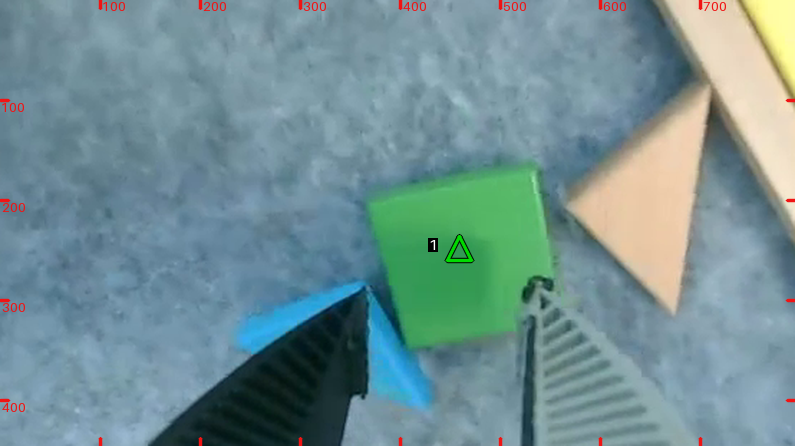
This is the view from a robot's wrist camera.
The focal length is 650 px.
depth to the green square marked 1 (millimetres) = 134
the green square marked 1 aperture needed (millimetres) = 35
